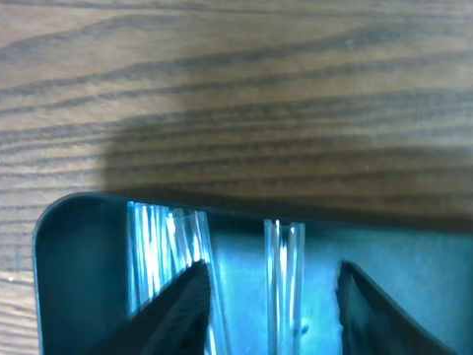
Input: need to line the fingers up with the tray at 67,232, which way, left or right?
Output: Left
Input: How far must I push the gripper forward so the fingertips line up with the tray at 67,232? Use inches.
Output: 0.6 in
